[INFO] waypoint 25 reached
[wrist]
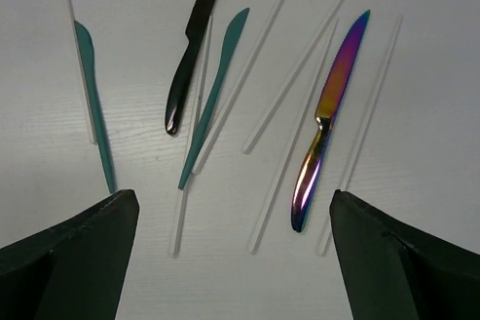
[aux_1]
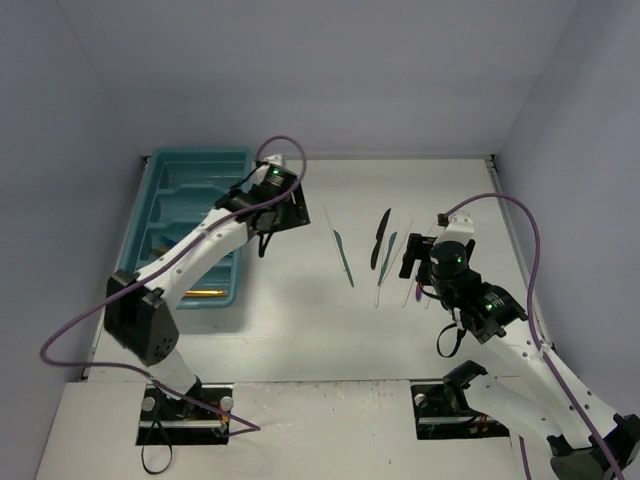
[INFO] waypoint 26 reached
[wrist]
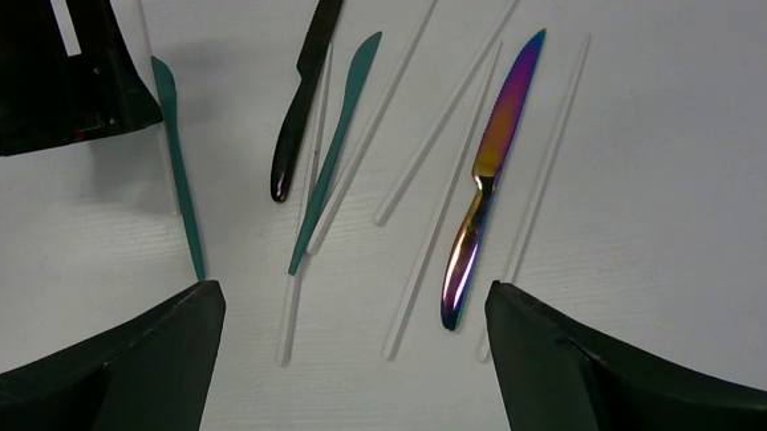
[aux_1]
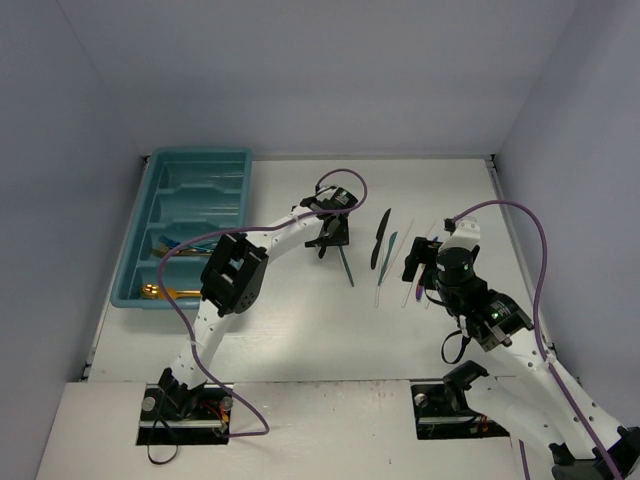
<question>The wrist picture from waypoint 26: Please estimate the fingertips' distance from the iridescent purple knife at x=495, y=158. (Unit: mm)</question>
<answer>223mm</answer>
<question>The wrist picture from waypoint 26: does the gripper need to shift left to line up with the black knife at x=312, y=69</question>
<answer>Yes</answer>
